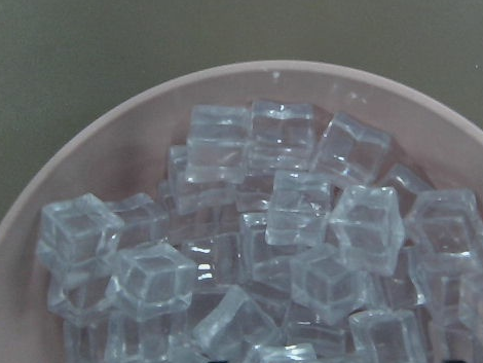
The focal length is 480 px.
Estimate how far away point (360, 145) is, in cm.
18.8
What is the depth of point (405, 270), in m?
0.180
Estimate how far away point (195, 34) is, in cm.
27.3
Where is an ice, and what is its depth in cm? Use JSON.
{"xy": [366, 223], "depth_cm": 17.8}
